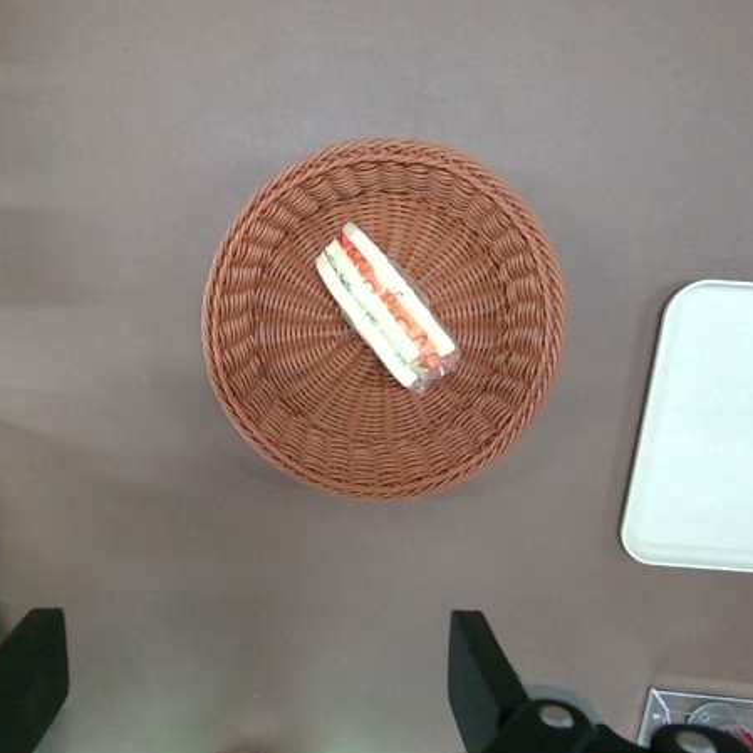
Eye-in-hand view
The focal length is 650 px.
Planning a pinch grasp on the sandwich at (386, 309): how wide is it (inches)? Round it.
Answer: Something like 2 in.
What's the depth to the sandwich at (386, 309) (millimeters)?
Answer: Depth: 480 mm.
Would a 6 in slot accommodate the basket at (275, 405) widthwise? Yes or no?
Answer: No.
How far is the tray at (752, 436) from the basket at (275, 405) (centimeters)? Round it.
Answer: They're about 43 cm apart.
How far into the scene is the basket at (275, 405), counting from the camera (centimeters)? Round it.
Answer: It's roughly 59 cm from the lens.
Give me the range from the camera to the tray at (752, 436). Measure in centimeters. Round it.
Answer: Somewhere near 58 cm.
